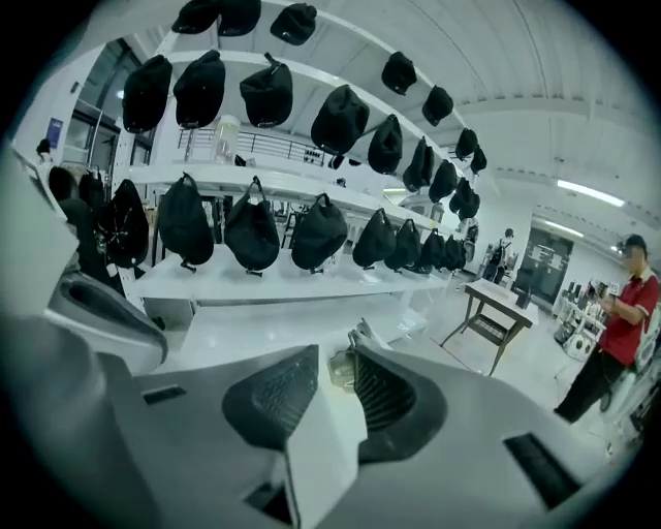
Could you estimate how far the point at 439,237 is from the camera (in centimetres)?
79.3

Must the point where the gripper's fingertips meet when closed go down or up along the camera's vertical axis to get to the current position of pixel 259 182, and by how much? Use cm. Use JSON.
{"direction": "up", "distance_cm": 29.4}

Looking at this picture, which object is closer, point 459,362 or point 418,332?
point 459,362

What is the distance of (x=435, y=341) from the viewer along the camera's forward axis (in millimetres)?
1350

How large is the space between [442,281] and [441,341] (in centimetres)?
69.4

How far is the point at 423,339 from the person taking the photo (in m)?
1.38

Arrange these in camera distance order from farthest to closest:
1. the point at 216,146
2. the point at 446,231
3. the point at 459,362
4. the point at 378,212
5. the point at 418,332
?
1. the point at 418,332
2. the point at 459,362
3. the point at 446,231
4. the point at 378,212
5. the point at 216,146

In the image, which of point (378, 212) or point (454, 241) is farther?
point (454, 241)

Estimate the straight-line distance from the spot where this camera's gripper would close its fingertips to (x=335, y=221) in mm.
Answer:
403

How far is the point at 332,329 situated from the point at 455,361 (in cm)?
121.9

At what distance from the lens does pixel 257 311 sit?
1090 millimetres

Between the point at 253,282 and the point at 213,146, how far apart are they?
0.46 metres

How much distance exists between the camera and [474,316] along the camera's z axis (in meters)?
1.22

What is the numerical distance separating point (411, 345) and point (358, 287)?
1.05 m

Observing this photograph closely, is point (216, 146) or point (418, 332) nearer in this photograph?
point (216, 146)

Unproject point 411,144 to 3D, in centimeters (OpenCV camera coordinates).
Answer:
(40.8, -65.1, 64.3)

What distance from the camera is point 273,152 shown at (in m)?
4.80

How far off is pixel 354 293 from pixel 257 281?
0.43 meters

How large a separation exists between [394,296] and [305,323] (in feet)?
3.95

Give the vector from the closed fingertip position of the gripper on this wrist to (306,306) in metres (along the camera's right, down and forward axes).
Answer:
(-0.229, 0.277, 1.186)

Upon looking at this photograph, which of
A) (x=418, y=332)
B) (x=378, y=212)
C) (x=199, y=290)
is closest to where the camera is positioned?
(x=199, y=290)

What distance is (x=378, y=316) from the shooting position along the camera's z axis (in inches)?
53.99

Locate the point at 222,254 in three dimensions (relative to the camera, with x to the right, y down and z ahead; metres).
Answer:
(-0.548, -0.064, 0.669)

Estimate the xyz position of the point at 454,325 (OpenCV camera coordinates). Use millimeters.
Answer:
(1543, 745, 1626)

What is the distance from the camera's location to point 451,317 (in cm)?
180.5

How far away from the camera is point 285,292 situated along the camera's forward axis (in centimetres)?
56.3

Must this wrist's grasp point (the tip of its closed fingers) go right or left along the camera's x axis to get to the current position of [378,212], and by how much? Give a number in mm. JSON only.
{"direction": "right", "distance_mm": 187}
